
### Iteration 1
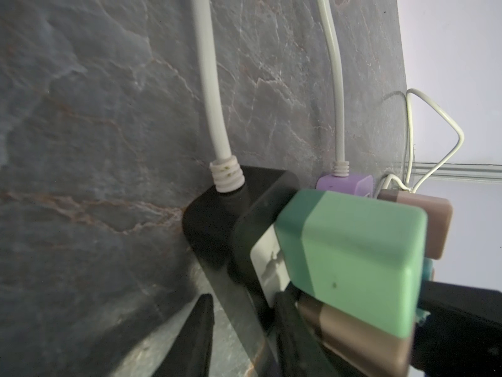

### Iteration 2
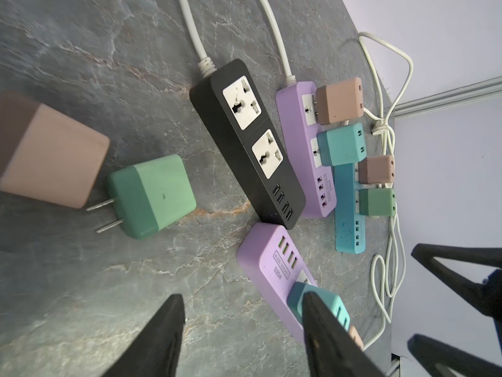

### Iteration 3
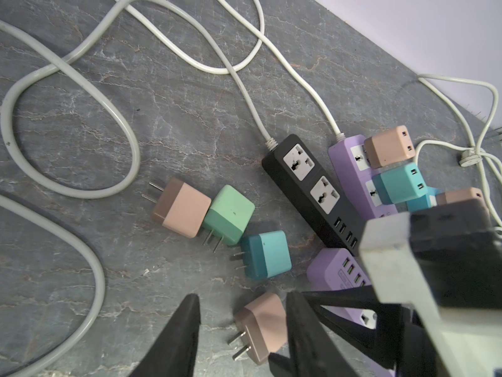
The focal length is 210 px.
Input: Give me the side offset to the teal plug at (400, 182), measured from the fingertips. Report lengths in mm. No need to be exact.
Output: right: 206
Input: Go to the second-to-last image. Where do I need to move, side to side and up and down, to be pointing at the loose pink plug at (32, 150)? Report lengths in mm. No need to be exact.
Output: left: 94 and up: 57
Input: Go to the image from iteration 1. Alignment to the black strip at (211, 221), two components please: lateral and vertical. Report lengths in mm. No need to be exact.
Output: left: 10 and up: 39
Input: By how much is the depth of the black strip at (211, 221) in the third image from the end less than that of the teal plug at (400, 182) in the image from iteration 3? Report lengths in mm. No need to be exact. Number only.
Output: 185
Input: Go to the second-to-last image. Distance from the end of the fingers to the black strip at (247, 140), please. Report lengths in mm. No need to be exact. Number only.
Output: 127
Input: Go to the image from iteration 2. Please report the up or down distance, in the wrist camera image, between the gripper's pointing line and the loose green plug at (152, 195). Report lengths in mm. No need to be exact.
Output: up: 23
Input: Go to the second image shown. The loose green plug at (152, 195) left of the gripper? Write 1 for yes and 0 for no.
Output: 1
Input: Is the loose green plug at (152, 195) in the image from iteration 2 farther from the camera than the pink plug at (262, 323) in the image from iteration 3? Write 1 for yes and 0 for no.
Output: 0
